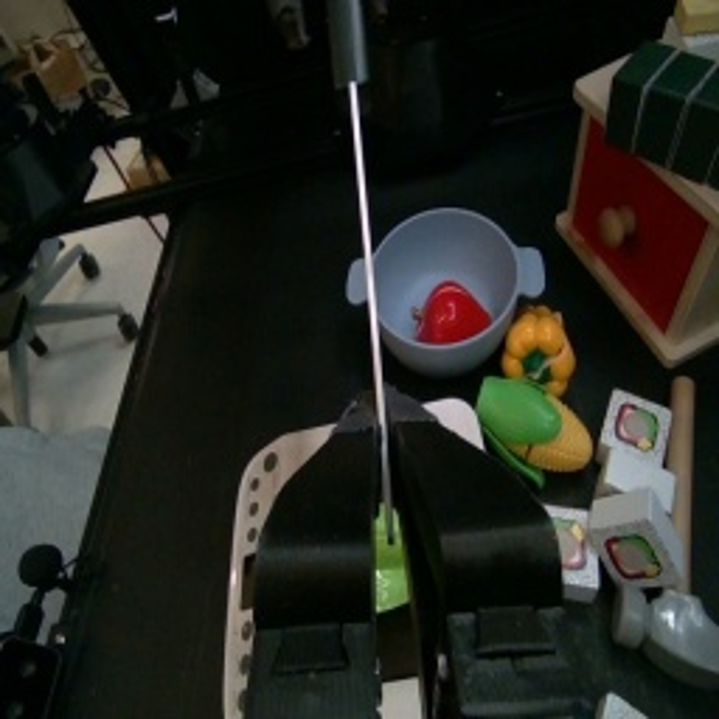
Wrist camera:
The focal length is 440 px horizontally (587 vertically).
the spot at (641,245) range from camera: 33.9 cm
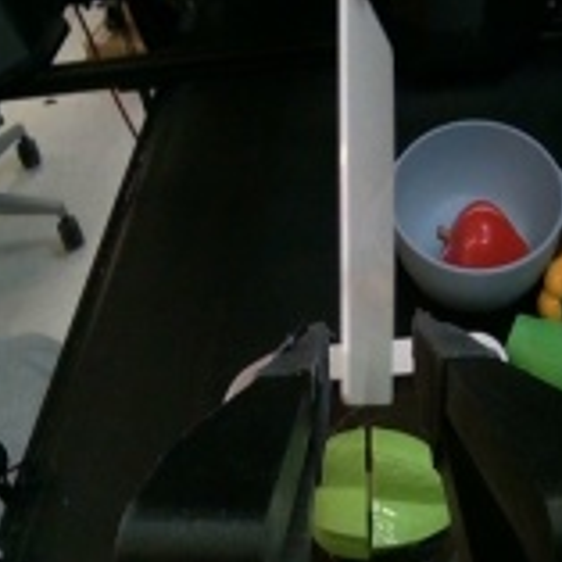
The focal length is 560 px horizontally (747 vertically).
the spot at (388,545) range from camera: 27.2 cm
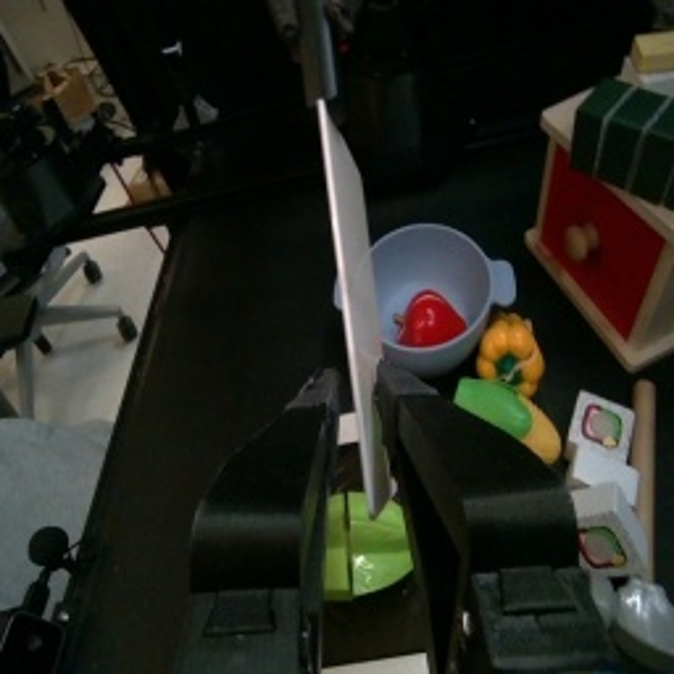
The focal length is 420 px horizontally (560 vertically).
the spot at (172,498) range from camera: 37.8 cm
